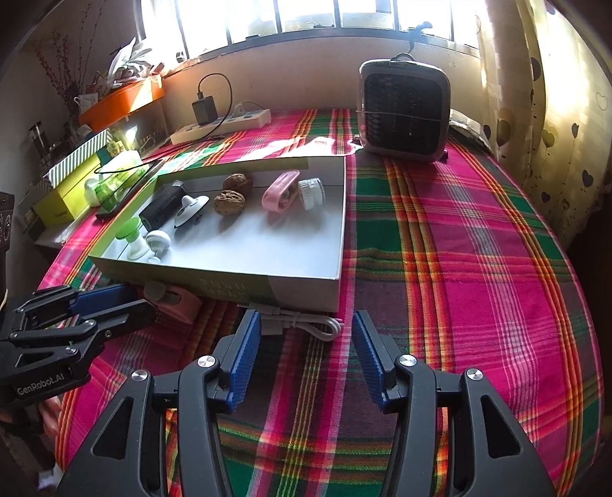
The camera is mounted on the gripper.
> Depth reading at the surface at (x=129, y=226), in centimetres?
Maybe 18.7 centimetres.
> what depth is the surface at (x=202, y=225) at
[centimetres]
Maybe 21.8 centimetres.
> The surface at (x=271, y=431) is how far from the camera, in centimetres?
Depth: 9.9 centimetres.
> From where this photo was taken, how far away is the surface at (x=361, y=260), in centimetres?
16.9 centimetres or so.
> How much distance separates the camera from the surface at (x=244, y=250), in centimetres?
18.8 centimetres.
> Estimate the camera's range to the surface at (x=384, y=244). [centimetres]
17.7 centimetres.
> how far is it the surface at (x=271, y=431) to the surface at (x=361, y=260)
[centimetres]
Approximately 12.8 centimetres.
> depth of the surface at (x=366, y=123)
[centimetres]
25.0 centimetres, roughly.
